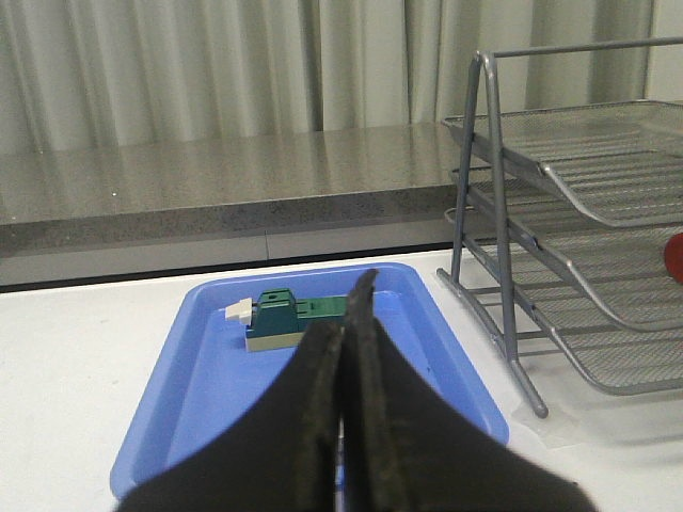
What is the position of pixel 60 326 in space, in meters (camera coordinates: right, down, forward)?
(-0.324, 0.109, 0.607)

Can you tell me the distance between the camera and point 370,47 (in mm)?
1220

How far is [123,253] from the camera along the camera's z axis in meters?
0.715

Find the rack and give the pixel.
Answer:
(566, 213)

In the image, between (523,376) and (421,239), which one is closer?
(523,376)

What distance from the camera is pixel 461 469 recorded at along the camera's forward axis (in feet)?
0.208

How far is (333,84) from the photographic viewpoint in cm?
125.2

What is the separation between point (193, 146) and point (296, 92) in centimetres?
27.2

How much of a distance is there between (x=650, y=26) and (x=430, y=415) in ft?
4.859

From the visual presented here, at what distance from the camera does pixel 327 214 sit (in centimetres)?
72.3

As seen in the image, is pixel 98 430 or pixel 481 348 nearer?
pixel 98 430

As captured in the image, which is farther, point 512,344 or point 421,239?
point 421,239

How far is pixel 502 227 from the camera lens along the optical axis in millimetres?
441

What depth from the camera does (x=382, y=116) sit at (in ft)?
4.211

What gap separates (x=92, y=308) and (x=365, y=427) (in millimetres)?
652

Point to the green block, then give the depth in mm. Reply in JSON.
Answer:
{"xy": [294, 319], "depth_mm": 517}

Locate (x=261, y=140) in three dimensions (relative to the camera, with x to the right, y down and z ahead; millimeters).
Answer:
(-183, -209, 1192)

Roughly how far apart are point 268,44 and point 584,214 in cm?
103.2

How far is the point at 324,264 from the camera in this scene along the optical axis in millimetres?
734
